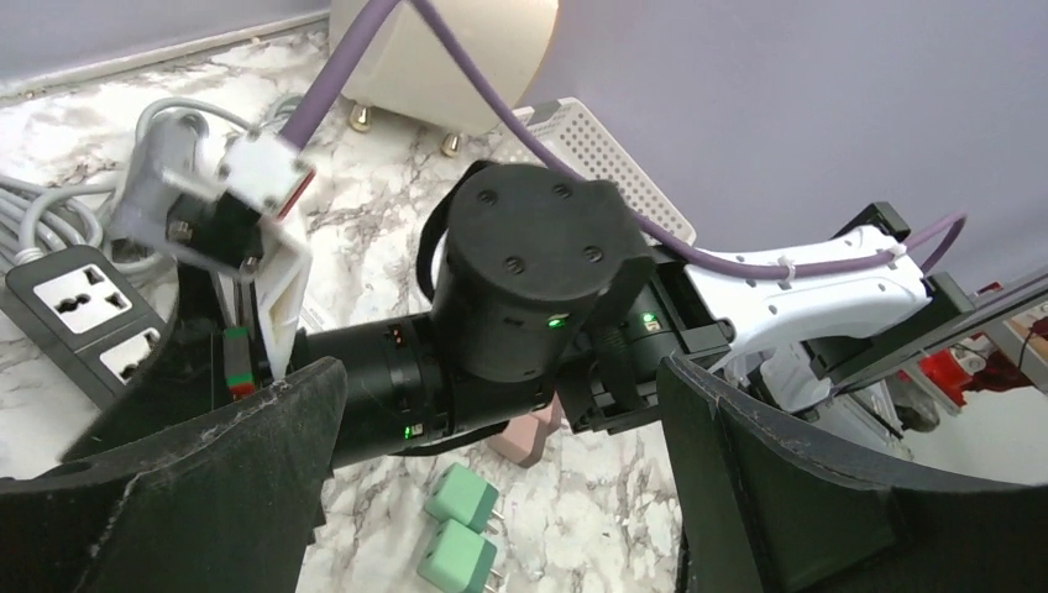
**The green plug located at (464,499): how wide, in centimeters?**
4.9

